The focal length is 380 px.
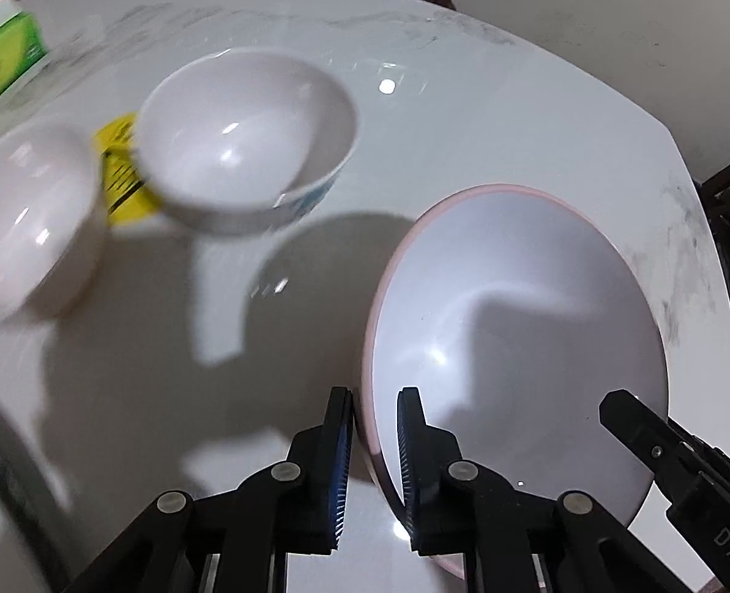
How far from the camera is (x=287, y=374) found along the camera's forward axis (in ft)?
0.622

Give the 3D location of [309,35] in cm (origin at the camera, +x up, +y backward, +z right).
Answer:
(24.1, -28.4, -5.2)

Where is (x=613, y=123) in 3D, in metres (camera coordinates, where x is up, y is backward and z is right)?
(0.231, -0.381, 0.326)

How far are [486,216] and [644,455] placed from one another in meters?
0.119

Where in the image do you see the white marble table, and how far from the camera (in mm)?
(500, 131), 298 mm

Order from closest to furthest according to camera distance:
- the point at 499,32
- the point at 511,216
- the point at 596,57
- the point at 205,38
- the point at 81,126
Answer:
the point at 511,216 → the point at 81,126 → the point at 205,38 → the point at 499,32 → the point at 596,57

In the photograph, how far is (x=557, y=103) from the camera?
349 mm

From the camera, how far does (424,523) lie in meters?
0.064

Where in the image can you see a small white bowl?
(20, 217)

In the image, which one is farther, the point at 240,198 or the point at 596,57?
the point at 596,57

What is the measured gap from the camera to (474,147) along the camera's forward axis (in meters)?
0.280

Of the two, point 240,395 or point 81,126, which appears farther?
point 81,126

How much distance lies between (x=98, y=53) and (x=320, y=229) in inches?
11.39

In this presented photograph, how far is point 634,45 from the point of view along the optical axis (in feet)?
2.597

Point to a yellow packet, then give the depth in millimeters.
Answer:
(124, 174), 201 millimeters

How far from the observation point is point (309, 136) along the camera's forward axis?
8.73 inches

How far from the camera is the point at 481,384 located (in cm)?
18.2

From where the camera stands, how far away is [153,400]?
0.167 metres

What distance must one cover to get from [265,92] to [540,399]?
23.5cm

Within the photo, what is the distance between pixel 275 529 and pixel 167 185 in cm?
14.0
